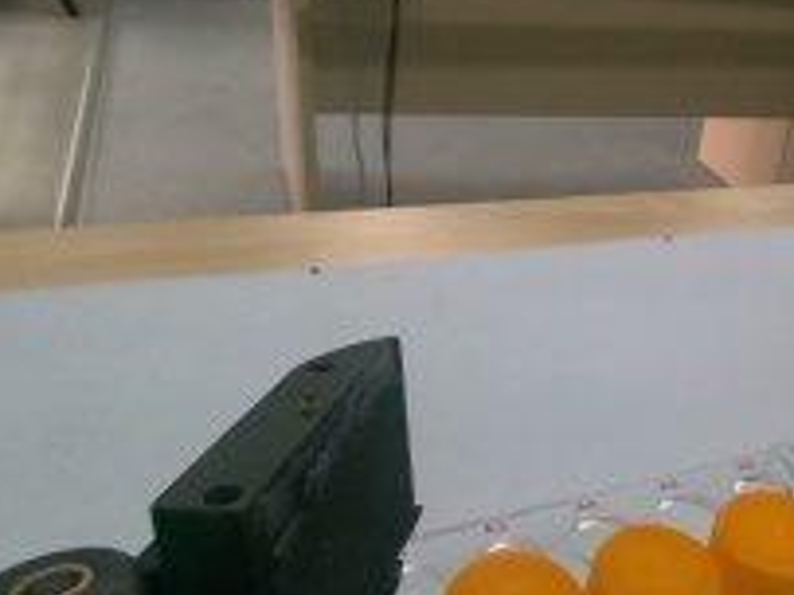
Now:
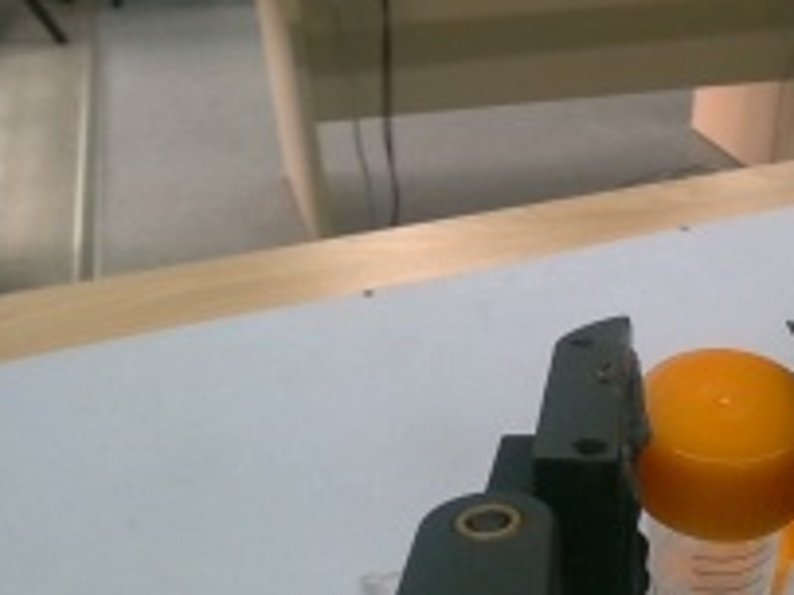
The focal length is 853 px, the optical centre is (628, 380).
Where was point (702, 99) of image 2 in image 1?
[710, 131]
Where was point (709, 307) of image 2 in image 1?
[684, 321]
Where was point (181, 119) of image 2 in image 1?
[184, 101]
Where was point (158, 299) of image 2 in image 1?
[87, 256]
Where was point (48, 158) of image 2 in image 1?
[43, 126]
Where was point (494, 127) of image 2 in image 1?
[499, 140]
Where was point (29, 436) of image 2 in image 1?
out of view
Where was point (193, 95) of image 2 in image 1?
[199, 80]
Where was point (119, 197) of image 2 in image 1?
[109, 172]
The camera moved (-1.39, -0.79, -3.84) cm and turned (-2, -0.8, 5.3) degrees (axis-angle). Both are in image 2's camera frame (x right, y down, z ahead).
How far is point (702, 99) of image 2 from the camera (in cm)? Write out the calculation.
In image 1: (710, 131)
Lens distortion: small
Without the rotation = (710, 131) rotated by (2, 0.8, -5.3) degrees = (698, 91)
Disparity in y = 91 - 99 = -8 px, too small to triangulate
Depth ≈ 246.5 cm
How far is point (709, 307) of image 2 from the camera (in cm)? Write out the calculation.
In image 1: (684, 321)
Lens distortion: small
Without the rotation = (684, 321) rotated by (2, 0.8, -5.3) degrees = (689, 285)
Disparity in y = 285 - 307 = -22 px
Pixels from centre = 285 - 380 = -95 px
Depth = (focal length · move down - pixels from centre · move ahead) / disparity = (853 · (-0.79) - (-95) · (-3.84)) / (-22) = (-673.87 - 364.8) / (-22) = -1038.67 / (-22) = 47.2 cm
